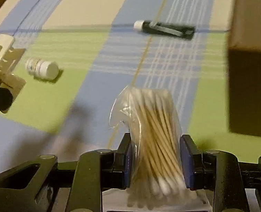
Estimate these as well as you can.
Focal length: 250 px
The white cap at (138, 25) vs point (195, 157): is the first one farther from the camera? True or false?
true
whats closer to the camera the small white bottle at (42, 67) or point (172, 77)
point (172, 77)
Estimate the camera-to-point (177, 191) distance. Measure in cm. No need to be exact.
12 cm
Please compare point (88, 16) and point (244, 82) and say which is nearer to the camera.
point (244, 82)
